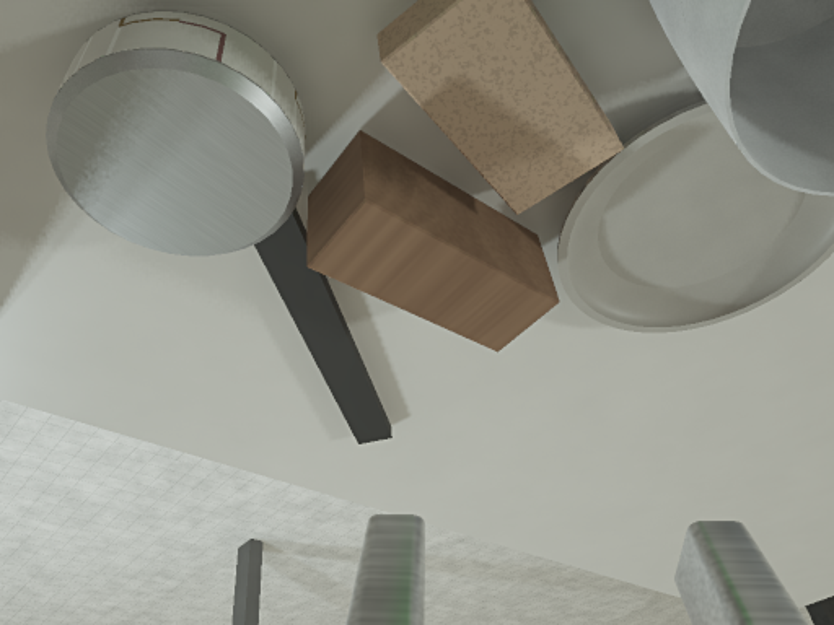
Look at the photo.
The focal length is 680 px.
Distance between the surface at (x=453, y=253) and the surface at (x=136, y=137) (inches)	4.6
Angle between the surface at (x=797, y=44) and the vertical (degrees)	7
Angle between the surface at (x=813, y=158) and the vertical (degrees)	1
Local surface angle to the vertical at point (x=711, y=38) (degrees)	1
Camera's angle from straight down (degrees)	48
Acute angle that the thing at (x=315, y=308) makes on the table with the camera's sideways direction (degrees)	78
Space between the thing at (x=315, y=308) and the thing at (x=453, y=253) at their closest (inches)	0.3
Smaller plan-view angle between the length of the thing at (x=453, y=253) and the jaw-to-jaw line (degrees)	38
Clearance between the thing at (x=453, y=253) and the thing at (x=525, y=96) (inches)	0.5
